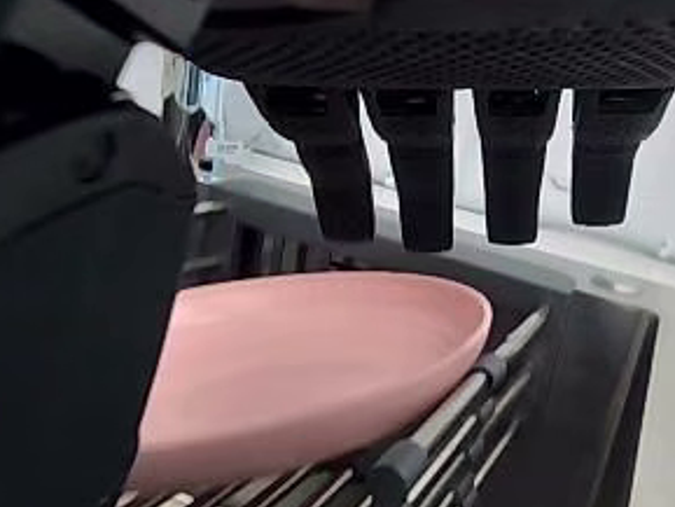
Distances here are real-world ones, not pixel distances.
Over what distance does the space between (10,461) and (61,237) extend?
0.027 m

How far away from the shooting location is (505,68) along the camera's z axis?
0.080 metres

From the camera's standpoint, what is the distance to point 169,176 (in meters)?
0.075

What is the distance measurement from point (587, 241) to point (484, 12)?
466 millimetres

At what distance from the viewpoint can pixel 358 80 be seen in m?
0.086

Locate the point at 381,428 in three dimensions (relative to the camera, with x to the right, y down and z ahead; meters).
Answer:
(0.014, 0.056, 0.227)

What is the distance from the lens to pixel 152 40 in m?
0.067

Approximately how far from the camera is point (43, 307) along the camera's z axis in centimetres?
6.9

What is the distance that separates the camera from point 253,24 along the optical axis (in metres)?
0.074

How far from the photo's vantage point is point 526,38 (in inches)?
2.76

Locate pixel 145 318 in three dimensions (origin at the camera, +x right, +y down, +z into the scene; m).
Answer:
(-0.019, 0.007, 0.080)

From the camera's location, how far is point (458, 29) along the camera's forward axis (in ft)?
0.224

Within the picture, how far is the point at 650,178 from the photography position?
1.581 feet

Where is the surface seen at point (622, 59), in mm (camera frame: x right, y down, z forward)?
(32, -22, 74)
